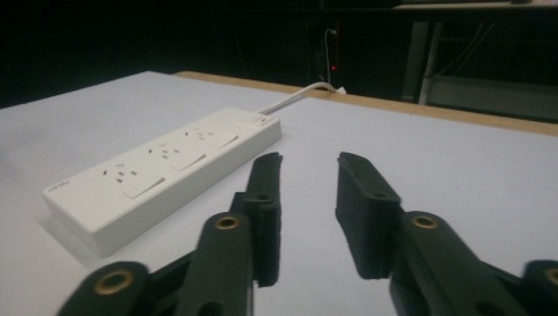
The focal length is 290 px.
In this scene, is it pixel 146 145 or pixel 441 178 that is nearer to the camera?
pixel 441 178

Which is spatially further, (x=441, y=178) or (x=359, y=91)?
(x=359, y=91)

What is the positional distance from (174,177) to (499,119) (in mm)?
428

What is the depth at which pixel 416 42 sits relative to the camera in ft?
5.63

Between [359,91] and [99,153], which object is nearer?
[99,153]

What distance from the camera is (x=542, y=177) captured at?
0.26 meters

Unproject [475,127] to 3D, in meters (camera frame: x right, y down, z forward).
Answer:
(0.244, -0.038, 0.352)

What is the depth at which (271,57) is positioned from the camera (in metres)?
1.70

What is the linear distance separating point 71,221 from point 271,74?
1.64 metres

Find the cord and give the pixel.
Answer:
[292,96]

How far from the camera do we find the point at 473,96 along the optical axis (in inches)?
58.97

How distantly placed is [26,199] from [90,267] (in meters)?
0.13

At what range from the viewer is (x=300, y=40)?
5.524ft

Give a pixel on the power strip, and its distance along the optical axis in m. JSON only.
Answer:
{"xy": [163, 174], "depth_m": 0.241}

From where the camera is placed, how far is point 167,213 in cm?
23.2

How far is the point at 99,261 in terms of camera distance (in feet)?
0.64

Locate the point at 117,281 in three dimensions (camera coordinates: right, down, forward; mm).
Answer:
(-31, 24, 55)

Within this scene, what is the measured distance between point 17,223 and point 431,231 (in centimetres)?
30.2

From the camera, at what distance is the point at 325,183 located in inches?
10.34
